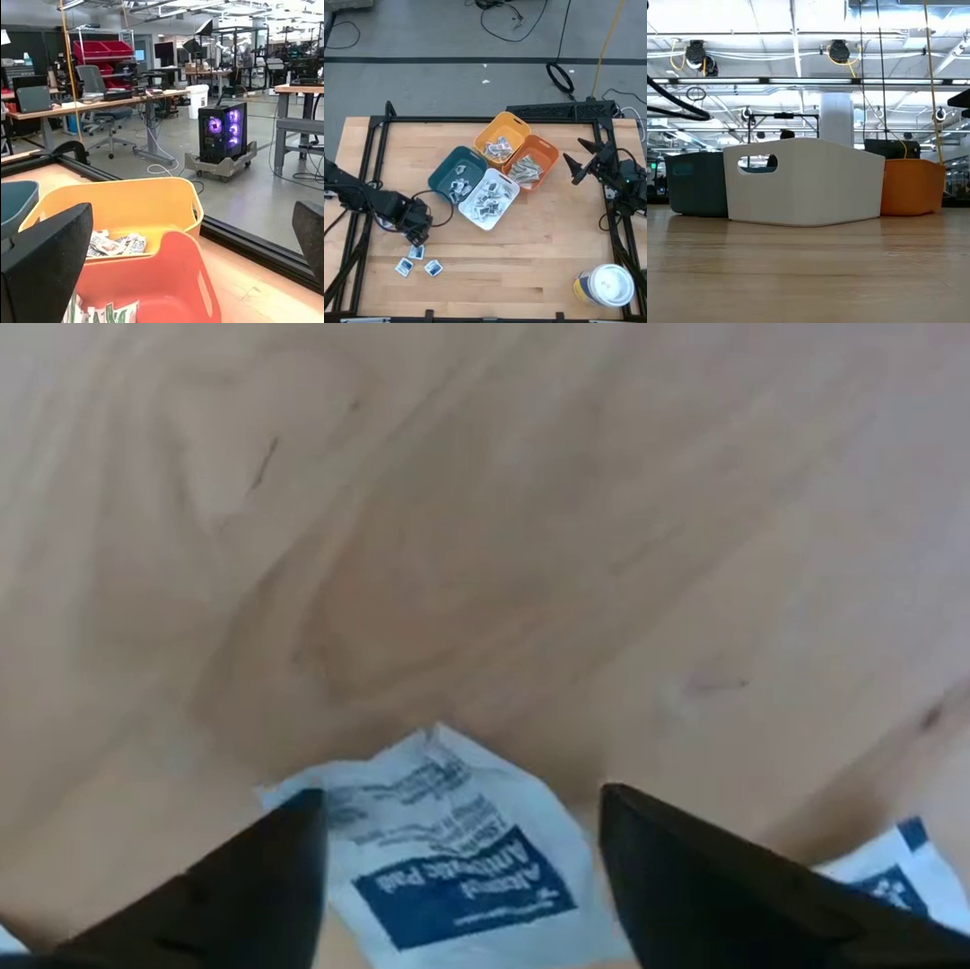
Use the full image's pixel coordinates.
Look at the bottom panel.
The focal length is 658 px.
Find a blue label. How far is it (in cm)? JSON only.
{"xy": [442, 860], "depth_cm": 11.1}
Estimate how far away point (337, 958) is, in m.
0.121
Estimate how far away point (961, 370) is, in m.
0.089
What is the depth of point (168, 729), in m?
0.103
